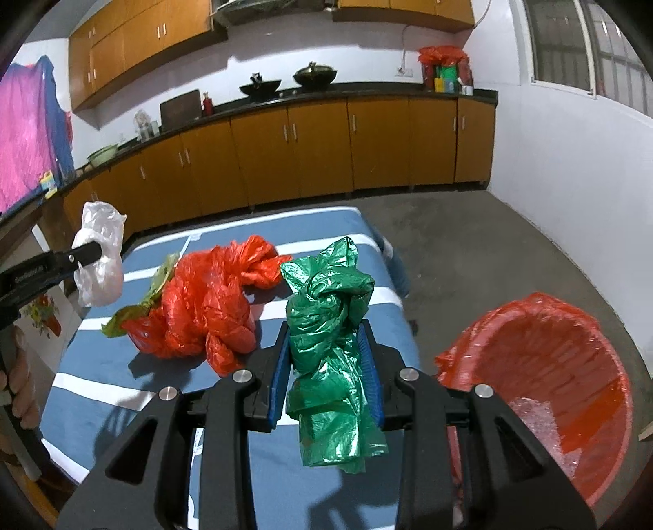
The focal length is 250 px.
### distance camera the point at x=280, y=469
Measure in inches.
The camera is 6.0 inches from the point at x=280, y=469.

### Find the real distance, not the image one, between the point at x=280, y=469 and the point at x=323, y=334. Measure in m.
Around 0.149 meters, point to point.

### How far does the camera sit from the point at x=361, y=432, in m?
The point at x=361, y=432 sits about 0.084 meters away.

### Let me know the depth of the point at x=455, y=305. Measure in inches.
35.4 inches from the camera.

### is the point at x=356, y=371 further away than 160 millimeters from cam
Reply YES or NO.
NO

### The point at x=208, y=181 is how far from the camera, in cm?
Approximately 159.0 centimeters.

